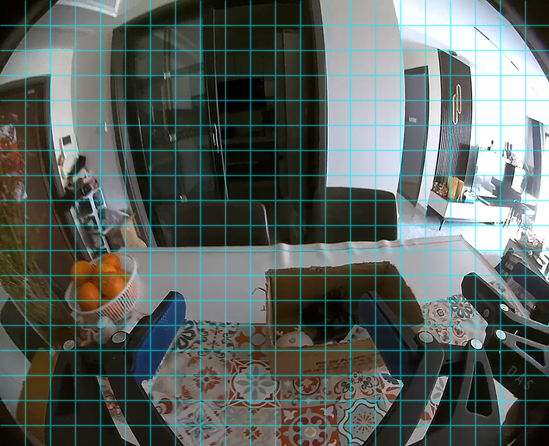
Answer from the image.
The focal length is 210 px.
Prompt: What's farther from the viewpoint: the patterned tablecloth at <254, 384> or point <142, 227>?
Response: Point <142, 227>.

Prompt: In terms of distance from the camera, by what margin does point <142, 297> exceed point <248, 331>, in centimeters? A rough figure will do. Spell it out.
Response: Seven centimetres.

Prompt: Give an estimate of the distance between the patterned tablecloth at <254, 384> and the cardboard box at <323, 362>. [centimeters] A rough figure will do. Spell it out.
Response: Fourteen centimetres.

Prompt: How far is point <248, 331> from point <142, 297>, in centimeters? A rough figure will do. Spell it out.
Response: Thirty-two centimetres.

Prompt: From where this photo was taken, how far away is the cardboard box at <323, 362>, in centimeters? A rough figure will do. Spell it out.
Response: Twenty-six centimetres.

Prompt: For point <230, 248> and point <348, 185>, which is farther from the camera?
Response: Point <348, 185>.

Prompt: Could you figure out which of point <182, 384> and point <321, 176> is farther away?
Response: Point <321, 176>.

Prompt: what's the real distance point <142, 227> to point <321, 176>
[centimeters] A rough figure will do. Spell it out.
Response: One hundred fifty-two centimetres.

